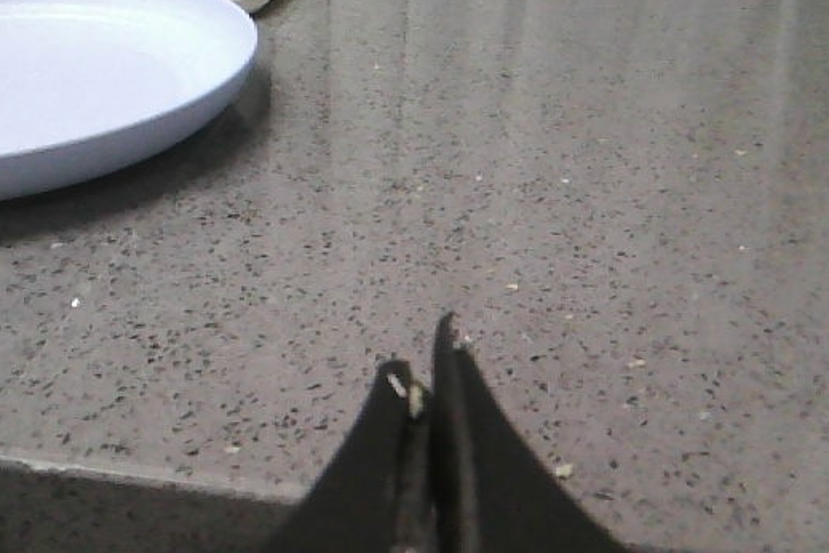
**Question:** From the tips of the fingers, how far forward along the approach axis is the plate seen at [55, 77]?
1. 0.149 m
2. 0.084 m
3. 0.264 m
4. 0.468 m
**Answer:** 3

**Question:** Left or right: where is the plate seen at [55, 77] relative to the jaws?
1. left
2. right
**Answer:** 1

